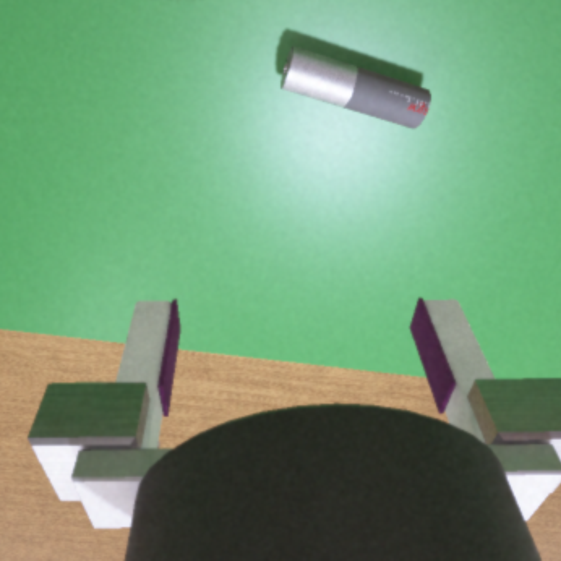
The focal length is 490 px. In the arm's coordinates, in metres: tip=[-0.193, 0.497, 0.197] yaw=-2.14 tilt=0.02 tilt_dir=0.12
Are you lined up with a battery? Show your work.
Battery: at (354, 88)
Spot straight below the gripper: (279, 116)
Gap right in the picture ≈ 0.031 m
Gap up in the picture ≈ 0.021 m
Picture right, in the arm's axes = (cos(yaw), sin(yaw)) = (cos(-2.14), sin(-2.14)) = (-0.539, -0.842)
Picture up, in the arm's axes = (-sin(yaw), cos(yaw)) = (0.842, -0.539)
Move = gap right * picture right + gap up * picture up = 0.031 * (-0.539, -0.842) + 0.021 * (0.842, -0.539) = (0.001, -0.037) m
Goal = tip + move = (-0.193, 0.497) + (0.001, -0.037) = (-0.192, 0.460) m
Distance to move = sqrt(0.001^2 + (-0.037)^2) = 0.037 m
Lined up (within 0.02 m)? 0.037 >= 0.02, so no
